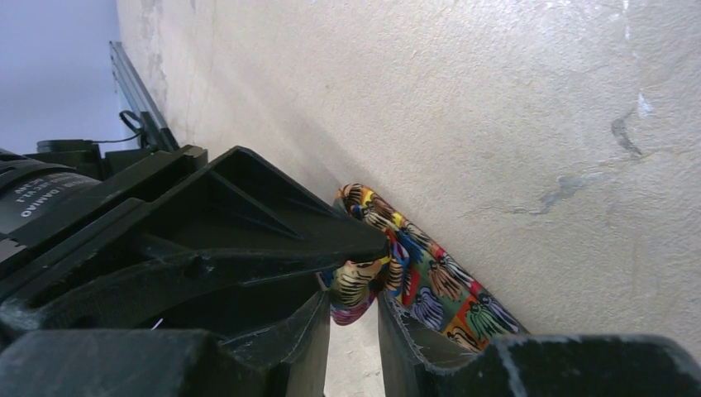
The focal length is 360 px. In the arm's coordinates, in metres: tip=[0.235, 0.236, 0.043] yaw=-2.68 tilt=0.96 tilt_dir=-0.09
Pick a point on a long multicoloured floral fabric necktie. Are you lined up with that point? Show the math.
Long multicoloured floral fabric necktie: at (417, 273)
Going straight down, the gripper lands at: (405, 268)
Error right in the image ≈ 0.006 m
Error up in the image ≈ -0.001 m
Image right, in the arm's axes = (cos(yaw), sin(yaw)) = (cos(-2.68), sin(-2.68)) = (-0.895, -0.445)
Image up, in the arm's axes = (-sin(yaw), cos(yaw)) = (0.445, -0.895)
Move = error right * image right + error up * image up = 0.006 * (-0.895, -0.445) + (-0.001) * (0.445, -0.895) = (-0.006, -0.002) m
New position = tip + move = (0.235, 0.236) + (-0.006, -0.002) = (0.229, 0.234) m
Distance to move = sqrt((-0.006)^2 + (-0.002)^2) = 0.006 m
Lined up (within 0.02 m)? 0.006 < 0.02, so yes
